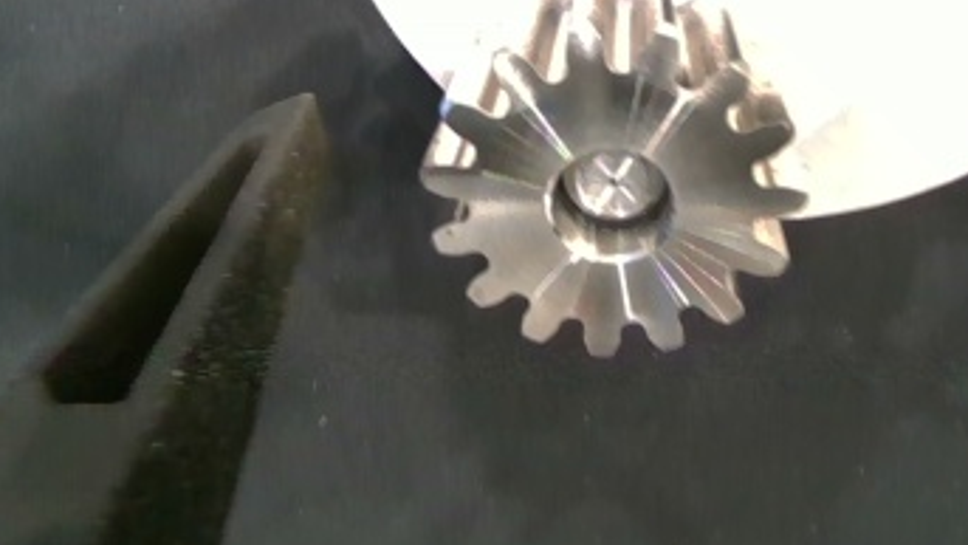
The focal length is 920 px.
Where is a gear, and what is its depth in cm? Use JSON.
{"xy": [605, 151], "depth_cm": 10.7}
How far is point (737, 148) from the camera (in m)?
0.105
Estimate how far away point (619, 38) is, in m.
0.106
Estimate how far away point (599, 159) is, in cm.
10.9
